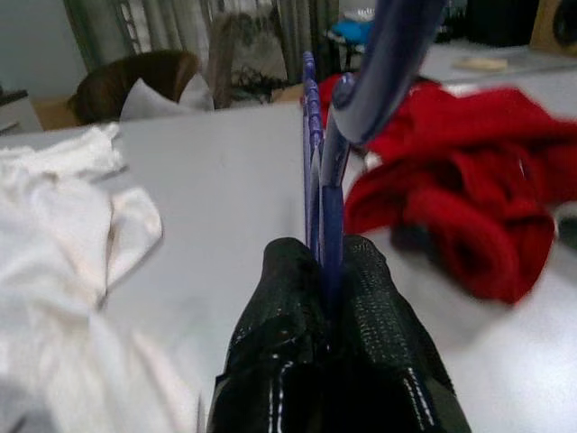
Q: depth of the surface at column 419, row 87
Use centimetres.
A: 42
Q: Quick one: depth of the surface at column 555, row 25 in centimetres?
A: 90
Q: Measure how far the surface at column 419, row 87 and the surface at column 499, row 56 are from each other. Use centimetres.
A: 72
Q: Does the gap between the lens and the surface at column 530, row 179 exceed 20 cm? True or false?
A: True
